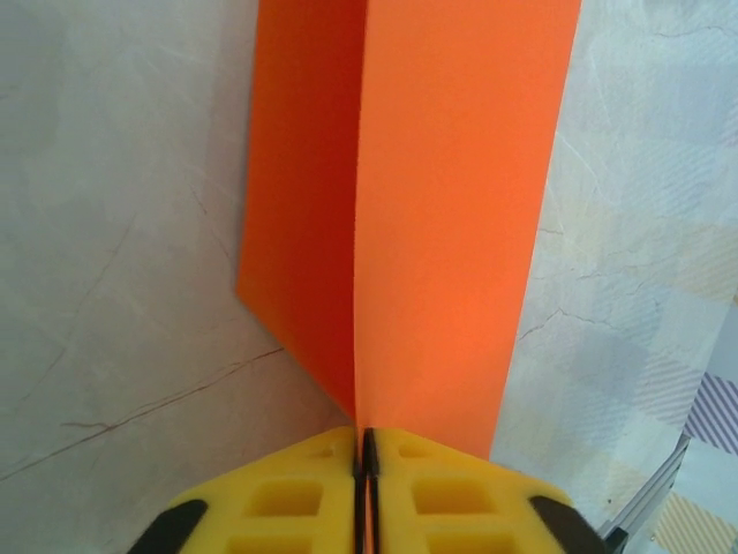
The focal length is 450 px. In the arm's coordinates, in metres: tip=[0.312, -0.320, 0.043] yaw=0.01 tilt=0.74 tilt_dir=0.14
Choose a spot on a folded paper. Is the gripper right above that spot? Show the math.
Folded paper: at (450, 231)
Where the gripper would land: (301, 400)
Offset right in the image ≈ 0.045 m
Offset up in the image ≈ 0.035 m
Image right, in the arm's axes = (cos(yaw), sin(yaw)) = (cos(0.01), sin(0.01)) = (1.000, 0.010)
Image up, in the arm's axes = (-sin(yaw), cos(yaw)) = (-0.010, 1.000)
Move = offset right * image right + offset up * image up = 0.045 * (1.000, 0.010) + 0.035 * (-0.010, 1.000) = (0.045, 0.035) m
Goal = tip + move = (0.312, -0.320) + (0.045, 0.035) = (0.357, -0.285) m
Length of the move = sqrt(0.045^2 + 0.035^2) = 0.057 m
Lined up (within 0.02 m)? 0.057 >= 0.02, so no
